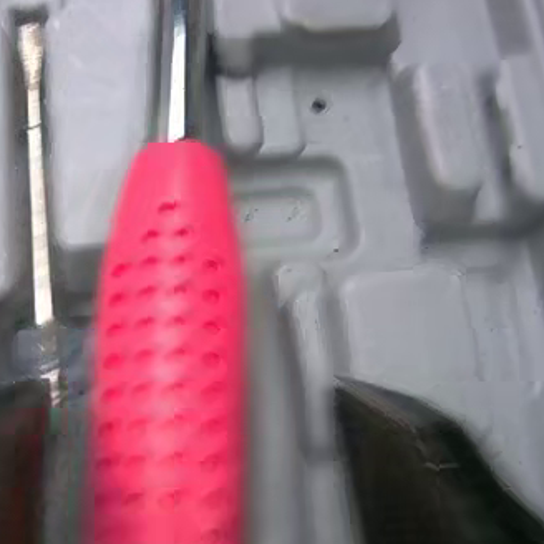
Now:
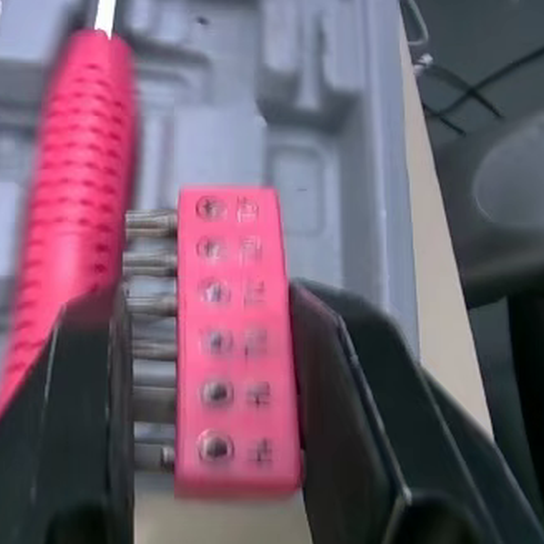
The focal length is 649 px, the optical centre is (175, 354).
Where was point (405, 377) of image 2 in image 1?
on the gripper
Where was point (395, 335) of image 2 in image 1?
on the gripper
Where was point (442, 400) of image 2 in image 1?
on the gripper
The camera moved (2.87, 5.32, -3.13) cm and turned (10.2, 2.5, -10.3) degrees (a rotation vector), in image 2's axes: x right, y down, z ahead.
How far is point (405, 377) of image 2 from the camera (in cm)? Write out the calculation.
Match in image 1: it moves with the camera, so can't triangulate
Estimated depth ≈ 6.7 cm
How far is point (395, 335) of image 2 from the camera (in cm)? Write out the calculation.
Match in image 1: it moves with the camera, so can't triangulate
Estimated depth ≈ 7.2 cm
